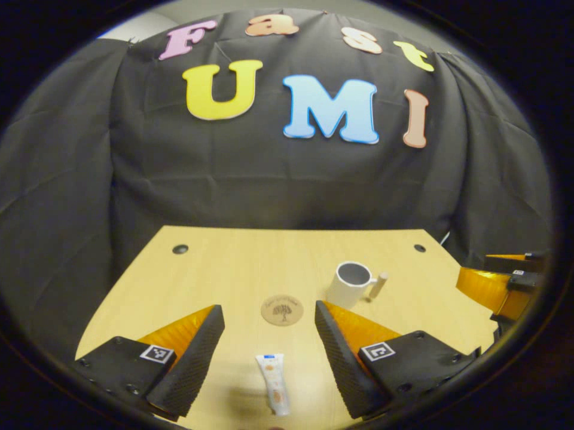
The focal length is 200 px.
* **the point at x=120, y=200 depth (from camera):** 0.787 m
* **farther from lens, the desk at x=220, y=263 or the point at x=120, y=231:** the point at x=120, y=231
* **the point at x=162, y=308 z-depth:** 0.330 m
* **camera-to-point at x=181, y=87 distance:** 0.606 m
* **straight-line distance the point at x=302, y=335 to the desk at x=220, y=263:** 0.344 m
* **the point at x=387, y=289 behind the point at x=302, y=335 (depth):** 0.139 m
